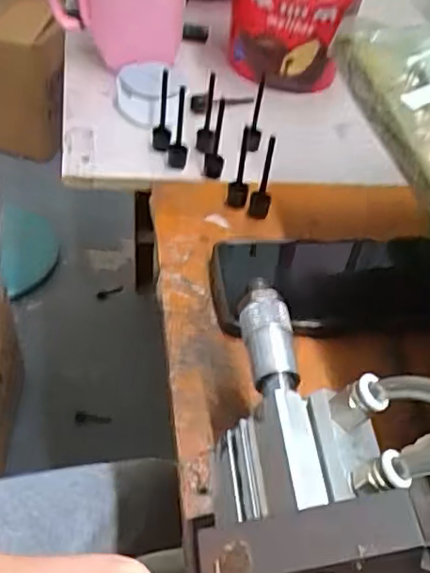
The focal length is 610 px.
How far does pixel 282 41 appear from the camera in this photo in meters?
0.557

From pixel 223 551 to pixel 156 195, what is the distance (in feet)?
1.053

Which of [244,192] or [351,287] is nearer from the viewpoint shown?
[244,192]

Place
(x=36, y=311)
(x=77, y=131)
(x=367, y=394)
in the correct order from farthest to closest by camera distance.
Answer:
(x=36, y=311), (x=77, y=131), (x=367, y=394)

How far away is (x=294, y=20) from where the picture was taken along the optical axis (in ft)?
1.739

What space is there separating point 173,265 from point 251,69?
11.09 inches

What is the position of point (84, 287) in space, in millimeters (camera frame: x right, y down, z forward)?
(-278, 6, 1344)

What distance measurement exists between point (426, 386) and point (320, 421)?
42 millimetres

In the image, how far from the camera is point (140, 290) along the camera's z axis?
1.338 metres

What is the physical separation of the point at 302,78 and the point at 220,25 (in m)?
0.208

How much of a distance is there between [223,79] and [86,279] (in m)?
0.847

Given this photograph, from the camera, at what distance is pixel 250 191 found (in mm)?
450

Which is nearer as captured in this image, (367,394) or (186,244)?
(367,394)

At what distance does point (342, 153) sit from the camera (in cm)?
56.8

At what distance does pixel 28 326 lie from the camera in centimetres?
128.9

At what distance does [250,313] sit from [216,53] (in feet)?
1.320

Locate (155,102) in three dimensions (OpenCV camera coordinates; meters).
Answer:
(-0.045, -0.143, 0.503)

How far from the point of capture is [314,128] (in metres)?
0.567

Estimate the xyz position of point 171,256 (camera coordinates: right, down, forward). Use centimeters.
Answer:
(-2.8, -1.9, 41.8)

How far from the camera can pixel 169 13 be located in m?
0.538

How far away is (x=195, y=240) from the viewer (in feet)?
1.404

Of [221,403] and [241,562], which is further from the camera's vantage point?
[221,403]

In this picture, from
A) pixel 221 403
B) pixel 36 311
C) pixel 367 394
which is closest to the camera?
pixel 367 394
